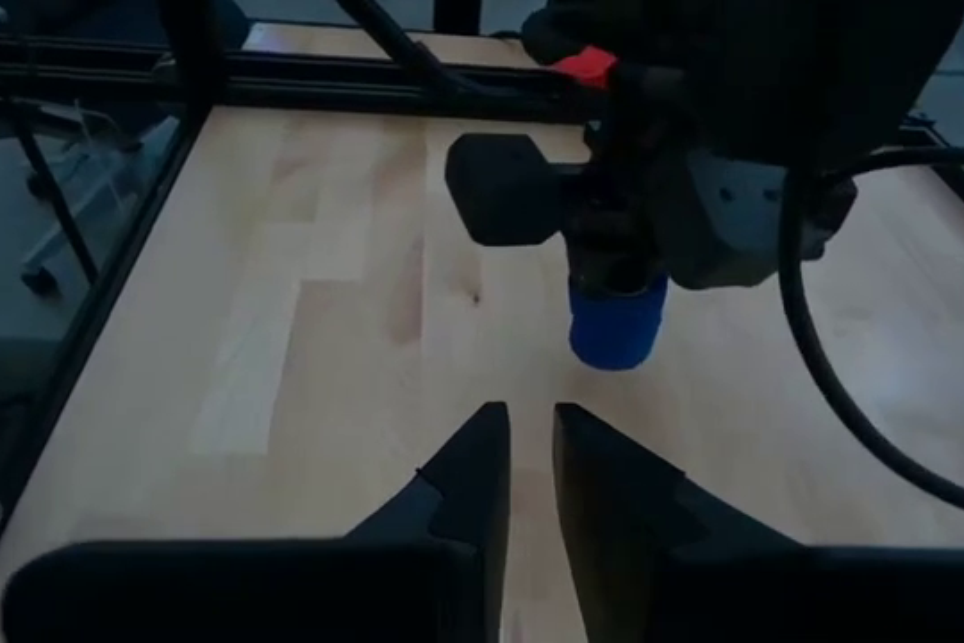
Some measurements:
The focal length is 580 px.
Question: Along the approach vector, what's the offset from the TCP to the small blue cylinder? (Unit: centimeters) Round it. Just the number.
Answer: 19

Question: From the wrist camera, does the small blue cylinder show up left or right of the gripper?
Answer: right

